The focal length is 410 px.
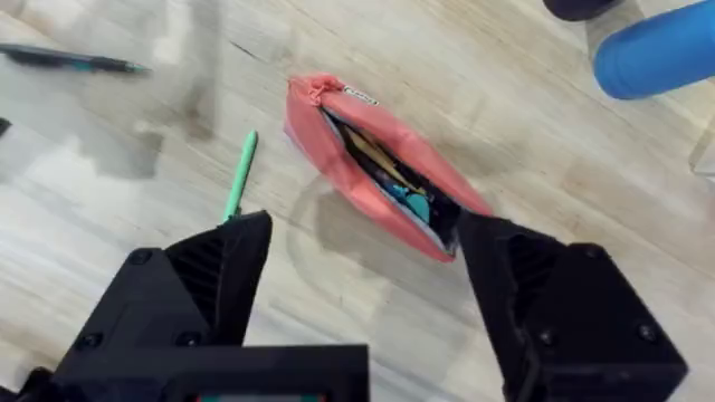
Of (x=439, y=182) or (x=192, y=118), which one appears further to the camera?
(x=192, y=118)

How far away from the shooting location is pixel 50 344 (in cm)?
44.6

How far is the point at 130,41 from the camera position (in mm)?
419

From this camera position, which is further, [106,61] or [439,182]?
[106,61]

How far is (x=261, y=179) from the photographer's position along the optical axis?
1.433 feet

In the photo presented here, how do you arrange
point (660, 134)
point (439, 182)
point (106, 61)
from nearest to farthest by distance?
point (439, 182) < point (106, 61) < point (660, 134)

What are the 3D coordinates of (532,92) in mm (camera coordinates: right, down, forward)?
(182, -111, 438)

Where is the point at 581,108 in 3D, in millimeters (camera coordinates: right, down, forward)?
(237, -94, 442)

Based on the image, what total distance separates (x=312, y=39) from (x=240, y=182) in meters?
0.167

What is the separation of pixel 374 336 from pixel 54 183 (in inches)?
14.95

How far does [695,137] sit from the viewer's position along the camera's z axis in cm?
45.0

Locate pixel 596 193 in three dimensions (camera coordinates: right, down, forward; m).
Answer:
(0.258, -0.002, 0.451)

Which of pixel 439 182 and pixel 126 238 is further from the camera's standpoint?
pixel 126 238

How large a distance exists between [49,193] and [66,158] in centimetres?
4.2

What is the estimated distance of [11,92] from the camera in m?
0.419

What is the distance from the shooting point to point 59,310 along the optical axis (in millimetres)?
443

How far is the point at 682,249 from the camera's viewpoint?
46.1 centimetres

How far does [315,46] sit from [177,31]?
142 mm

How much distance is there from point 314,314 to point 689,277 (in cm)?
42.7

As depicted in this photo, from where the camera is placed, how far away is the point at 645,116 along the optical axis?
44.5cm

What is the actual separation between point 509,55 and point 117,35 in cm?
40.7

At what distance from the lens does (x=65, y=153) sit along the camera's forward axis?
427 millimetres

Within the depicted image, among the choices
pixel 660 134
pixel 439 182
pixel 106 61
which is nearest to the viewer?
pixel 439 182
